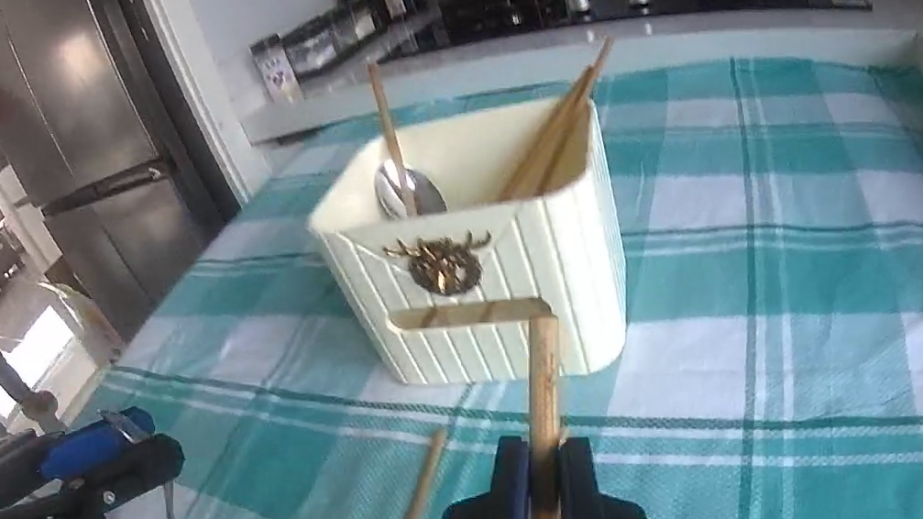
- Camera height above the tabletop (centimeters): 25.2
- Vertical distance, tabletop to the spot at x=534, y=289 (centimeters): 6.9
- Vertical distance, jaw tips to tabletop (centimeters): 14.2
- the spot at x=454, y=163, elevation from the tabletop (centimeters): 8.9
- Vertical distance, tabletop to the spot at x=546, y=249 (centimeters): 9.4
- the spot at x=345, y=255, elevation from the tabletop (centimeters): 10.7
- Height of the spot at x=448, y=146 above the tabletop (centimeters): 10.2
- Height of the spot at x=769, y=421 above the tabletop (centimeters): 0.0
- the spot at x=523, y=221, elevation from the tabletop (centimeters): 11.2
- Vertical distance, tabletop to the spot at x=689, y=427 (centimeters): 0.0
